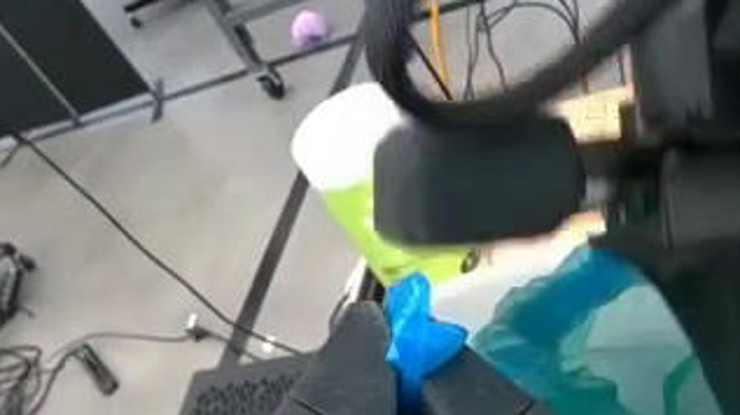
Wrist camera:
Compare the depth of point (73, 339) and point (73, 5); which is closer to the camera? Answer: point (73, 339)
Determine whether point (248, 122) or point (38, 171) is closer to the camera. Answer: point (248, 122)
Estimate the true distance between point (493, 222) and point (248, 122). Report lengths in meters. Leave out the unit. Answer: 2.99
